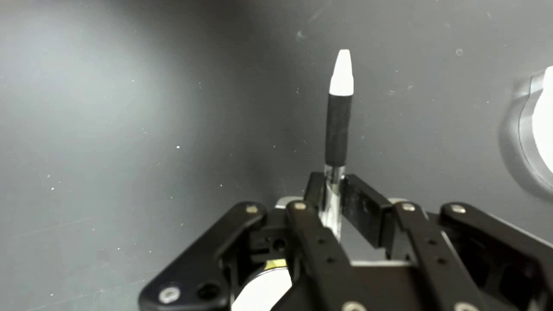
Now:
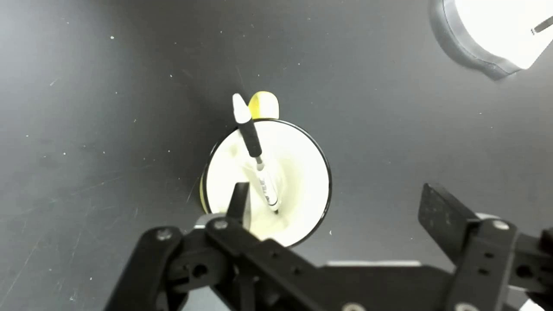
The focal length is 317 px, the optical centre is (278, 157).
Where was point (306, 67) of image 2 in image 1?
hidden
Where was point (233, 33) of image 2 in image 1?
[284, 148]
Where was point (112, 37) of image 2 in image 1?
[178, 147]
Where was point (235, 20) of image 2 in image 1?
[289, 135]
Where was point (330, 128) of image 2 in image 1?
hidden
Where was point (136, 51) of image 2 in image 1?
[195, 160]
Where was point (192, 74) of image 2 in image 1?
[240, 186]
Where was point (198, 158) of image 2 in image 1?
hidden
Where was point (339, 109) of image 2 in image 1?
hidden
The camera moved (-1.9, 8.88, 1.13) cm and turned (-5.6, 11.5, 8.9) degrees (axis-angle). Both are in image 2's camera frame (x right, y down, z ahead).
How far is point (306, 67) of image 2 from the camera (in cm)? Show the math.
Match in image 1: hidden, so can't triangulate
Depth by eye ~ 34.8 cm
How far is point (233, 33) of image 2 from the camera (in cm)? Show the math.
Match in image 1: (284, 148)
Lens distortion: small
Without the rotation = (284, 148) rotated by (5.6, -11.5, -8.9) degrees = (216, 121)
Parallax in y = 121 - 33 = 88 px
Pixels from centre = 121 - 157 = -36 px
Depth = (focal length * move down - pixels from centre * move ahead) / parallax = (317 * 8.88 - (-36) * 1.13) / 88 = (2814.96 - (-40.68)) / 88 = 2855.64 / 88 = 32.5 cm
